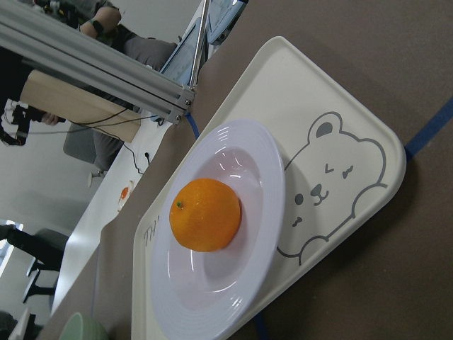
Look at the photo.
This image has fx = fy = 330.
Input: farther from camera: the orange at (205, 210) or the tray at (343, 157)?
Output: I'd go with the orange.
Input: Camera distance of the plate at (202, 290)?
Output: 34.3 centimetres.
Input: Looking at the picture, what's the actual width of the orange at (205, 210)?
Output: Around 7.0 centimetres across.
